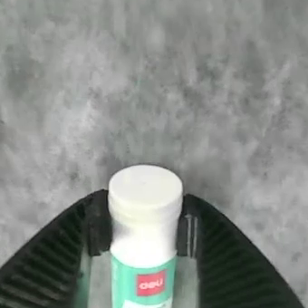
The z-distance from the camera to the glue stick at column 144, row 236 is 0.113 meters.
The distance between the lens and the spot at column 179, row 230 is 0.118 meters.
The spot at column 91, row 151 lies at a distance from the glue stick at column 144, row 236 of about 0.033 meters.
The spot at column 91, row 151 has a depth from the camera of 0.129 meters.
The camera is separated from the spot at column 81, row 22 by 0.110 meters.
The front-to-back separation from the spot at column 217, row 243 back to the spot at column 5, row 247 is 0.043 meters.
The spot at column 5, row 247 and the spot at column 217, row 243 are 0.082 meters apart.
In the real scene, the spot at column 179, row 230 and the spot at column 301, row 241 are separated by 0.050 meters, point to point.
